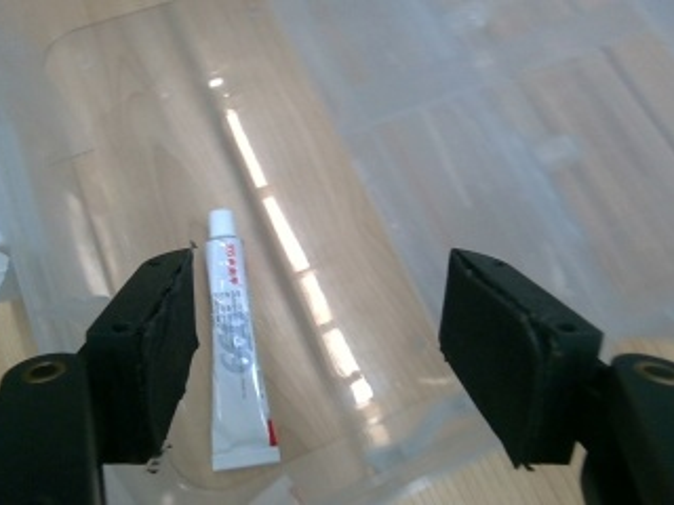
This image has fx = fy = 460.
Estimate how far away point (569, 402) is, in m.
0.071
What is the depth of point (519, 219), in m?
0.281
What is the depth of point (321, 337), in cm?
25.6
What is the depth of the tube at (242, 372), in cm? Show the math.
Physical span ≈ 12.2 cm
Opposite edges: (238, 236), (245, 465)
Span in the image = √((245 − 238)² + (465 − 236)²) = 229 px
Depth = focal length × physical span / span in the image = 460 × 12.2 / 229 = 24.5 cm
